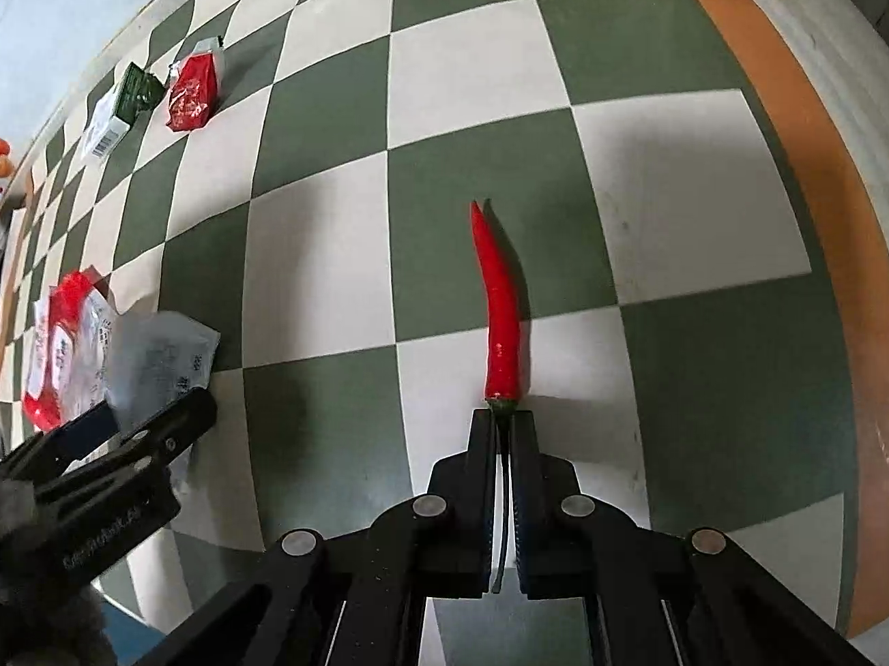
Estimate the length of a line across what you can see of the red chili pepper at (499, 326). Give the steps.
Actual span ≈ 6.0 cm
Endpoints: (492, 232), (506, 412)
Span in the image = √((506 - 492)² + (412 - 232)²) = 181 px
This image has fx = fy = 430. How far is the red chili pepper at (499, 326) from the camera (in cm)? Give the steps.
Distance from the camera = focal length · actual span / span in the image = 430 · 6.0 / 181 = 14.3 cm
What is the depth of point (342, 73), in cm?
17.8
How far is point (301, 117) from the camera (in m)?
0.177
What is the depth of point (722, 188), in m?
0.131
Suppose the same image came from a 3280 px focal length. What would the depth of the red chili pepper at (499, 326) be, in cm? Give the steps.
Distance from the camera = focal length · actual span / span in the image = 3280 · 6.0 / 181 = 108.7 cm
